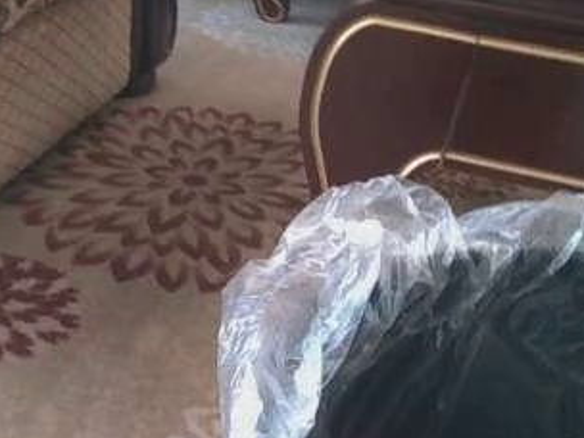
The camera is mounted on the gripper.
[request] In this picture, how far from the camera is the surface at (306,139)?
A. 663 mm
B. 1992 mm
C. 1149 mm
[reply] A
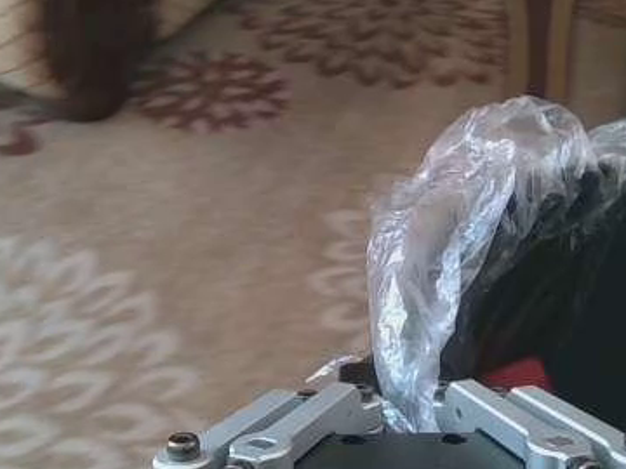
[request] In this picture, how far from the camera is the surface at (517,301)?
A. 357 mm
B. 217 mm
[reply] B
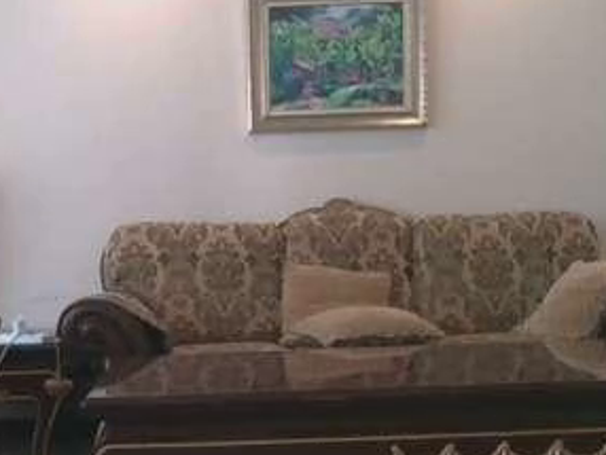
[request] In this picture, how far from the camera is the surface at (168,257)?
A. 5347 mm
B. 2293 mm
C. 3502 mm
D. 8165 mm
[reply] C
